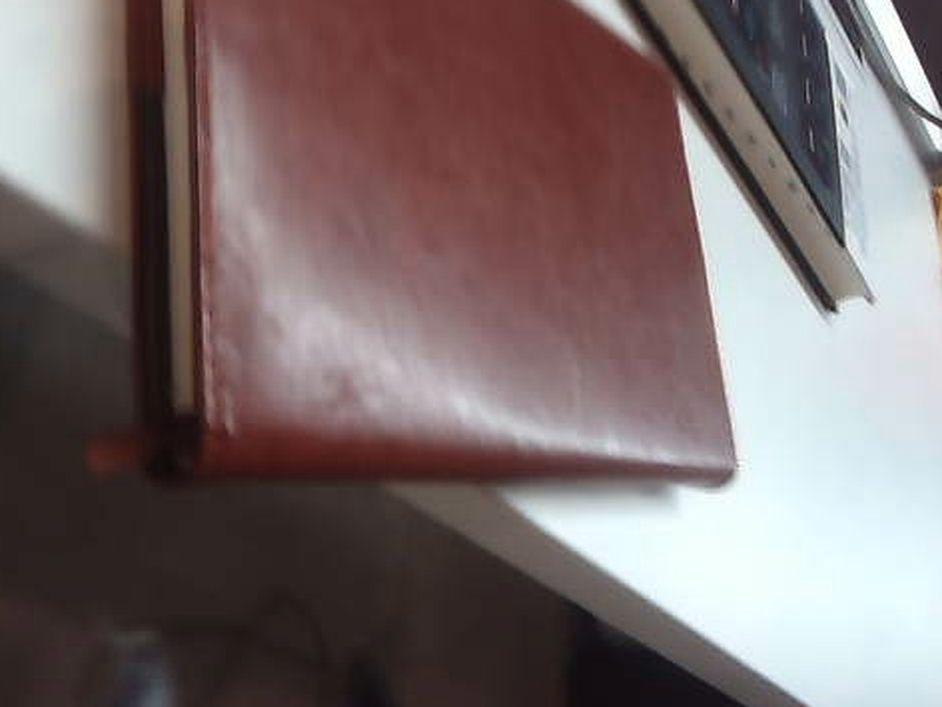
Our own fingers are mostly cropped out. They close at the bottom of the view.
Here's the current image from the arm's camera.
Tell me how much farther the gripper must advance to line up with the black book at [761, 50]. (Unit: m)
0.367 metres
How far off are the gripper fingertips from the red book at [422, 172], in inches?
4.8 inches
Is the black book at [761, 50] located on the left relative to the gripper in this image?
No
